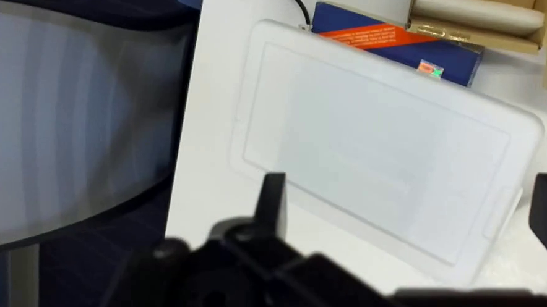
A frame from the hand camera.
Let me know the depth of the blue-and-orange box seen at [400, 42]. A rough figure will do.
About 45 cm.

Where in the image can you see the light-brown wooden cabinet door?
Not in frame.

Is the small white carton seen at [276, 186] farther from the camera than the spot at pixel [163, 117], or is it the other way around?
Can't see any small white carton.

distance from the spot at pixel [314, 224] to the spot at pixel [169, 2]? A rough figure will do.
About 130 cm.

Could you figure out which of the spot at pixel [495, 207] and the spot at pixel [39, 115] is farther away?
The spot at pixel [39, 115].

